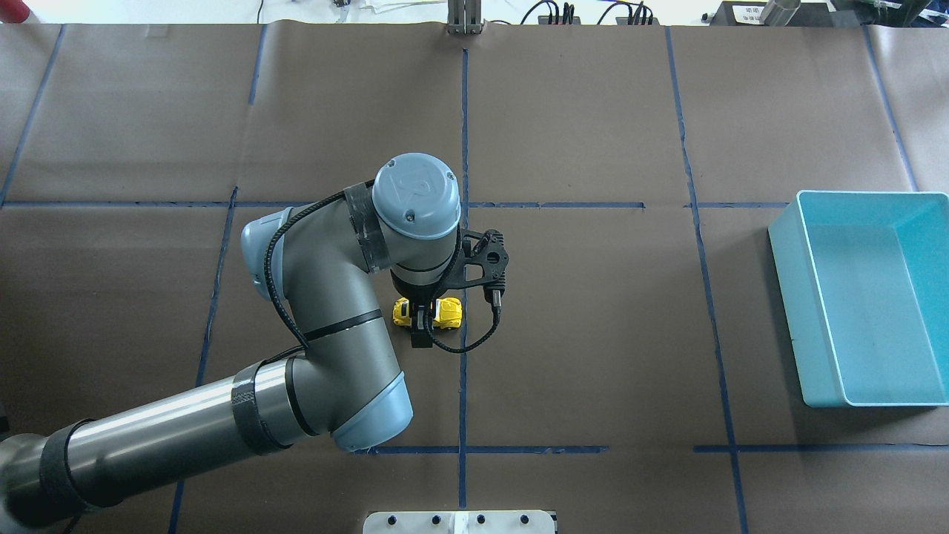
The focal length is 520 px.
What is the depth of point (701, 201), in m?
0.902
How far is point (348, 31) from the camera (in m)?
1.035
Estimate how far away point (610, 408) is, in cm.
78.4
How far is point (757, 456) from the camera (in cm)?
75.9
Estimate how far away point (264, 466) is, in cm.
74.4
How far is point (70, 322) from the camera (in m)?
0.819
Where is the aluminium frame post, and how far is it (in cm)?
(456, 12), 98.7 cm
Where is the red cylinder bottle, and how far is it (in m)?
(11, 11), 1.141 m
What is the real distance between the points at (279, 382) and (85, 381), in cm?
54.9
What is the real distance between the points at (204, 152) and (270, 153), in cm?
12.1
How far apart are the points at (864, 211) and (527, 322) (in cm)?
58.9
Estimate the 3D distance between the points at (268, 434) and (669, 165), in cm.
78.8
